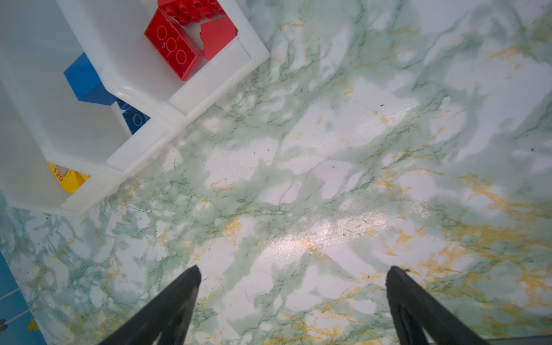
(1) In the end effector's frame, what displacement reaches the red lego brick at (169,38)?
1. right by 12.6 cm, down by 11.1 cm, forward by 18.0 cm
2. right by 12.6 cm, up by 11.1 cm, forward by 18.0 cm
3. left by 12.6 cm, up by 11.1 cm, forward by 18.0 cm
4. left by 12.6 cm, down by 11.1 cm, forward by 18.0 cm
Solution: 3
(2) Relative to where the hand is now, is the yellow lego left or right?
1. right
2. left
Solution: 2
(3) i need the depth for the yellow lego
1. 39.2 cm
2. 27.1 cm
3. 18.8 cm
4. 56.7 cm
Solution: 2
